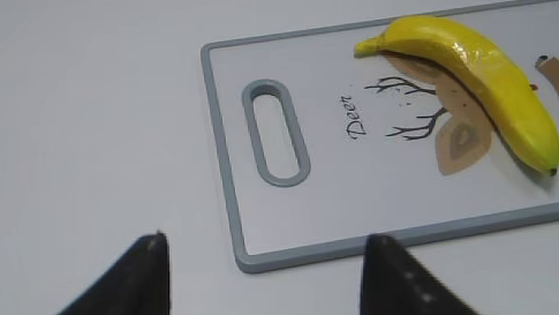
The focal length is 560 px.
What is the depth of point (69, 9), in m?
0.569
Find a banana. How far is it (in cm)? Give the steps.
Pixel: (442, 40)
Edge pixels: (388, 26), (558, 133)
Span in pixels = √((558 - 388)² + (133 - 26)²) = 201 px
Real span ≈ 16.1 cm
Distance = focal length · real span / span in pixels = 560 · 16.1 / 201 = 44.9 cm
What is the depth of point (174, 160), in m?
0.437
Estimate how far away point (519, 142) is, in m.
0.402
